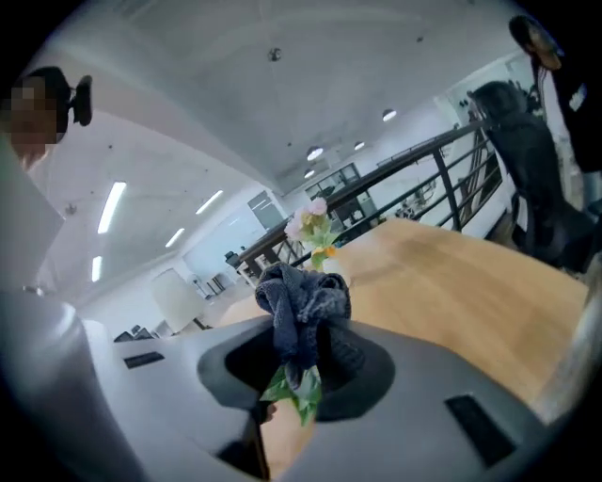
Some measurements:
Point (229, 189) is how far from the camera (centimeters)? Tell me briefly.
Seen from the camera, point (229, 189) lies at a depth of 511.0cm.
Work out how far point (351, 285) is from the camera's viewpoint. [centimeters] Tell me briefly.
From where the picture was taken, point (351, 285) is about 44.4cm away.
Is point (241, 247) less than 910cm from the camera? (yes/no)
Yes
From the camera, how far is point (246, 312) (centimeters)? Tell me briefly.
The distance between the lens and point (246, 312) is 71.1cm.
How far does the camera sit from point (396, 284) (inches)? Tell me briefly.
The range from the camera to point (396, 284) is 13.1in.
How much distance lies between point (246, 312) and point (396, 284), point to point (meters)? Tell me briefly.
The distance of point (246, 312) from point (396, 284) is about 0.718m.
